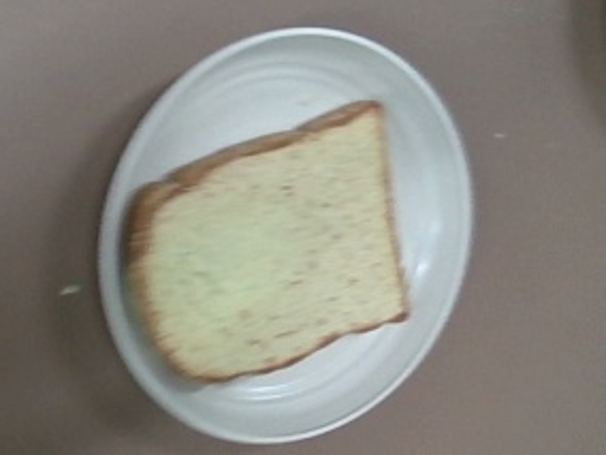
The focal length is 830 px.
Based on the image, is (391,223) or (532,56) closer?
(391,223)

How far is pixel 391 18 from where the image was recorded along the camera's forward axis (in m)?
0.440

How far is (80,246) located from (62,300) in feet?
0.086

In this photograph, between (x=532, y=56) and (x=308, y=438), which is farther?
(x=532, y=56)

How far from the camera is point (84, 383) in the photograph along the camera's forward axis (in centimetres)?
38.2

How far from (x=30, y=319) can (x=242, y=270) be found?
0.104m

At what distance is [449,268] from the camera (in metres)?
0.471

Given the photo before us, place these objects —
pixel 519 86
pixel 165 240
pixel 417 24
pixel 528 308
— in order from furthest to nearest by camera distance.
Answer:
pixel 528 308 > pixel 519 86 > pixel 417 24 > pixel 165 240

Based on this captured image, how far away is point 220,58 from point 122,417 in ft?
0.578

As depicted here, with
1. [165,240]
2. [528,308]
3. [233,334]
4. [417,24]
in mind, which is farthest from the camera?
[528,308]

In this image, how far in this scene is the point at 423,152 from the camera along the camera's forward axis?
0.454 m

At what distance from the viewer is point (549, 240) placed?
0.521 meters

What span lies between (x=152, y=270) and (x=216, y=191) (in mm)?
48

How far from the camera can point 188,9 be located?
0.383 meters

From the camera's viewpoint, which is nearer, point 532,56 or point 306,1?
point 306,1

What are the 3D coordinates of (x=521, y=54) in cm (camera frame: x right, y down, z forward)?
(11.5, -9.1, 48.6)

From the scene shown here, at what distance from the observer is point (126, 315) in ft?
1.223

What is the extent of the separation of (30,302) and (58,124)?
8.0cm

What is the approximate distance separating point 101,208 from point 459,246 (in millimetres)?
201

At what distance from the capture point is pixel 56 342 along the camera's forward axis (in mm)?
373

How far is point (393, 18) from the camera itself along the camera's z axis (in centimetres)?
44.0

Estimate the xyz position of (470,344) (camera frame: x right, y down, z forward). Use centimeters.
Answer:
(9.7, 7.0, 50.4)

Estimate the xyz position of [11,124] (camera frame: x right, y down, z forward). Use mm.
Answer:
(-125, -44, 349)
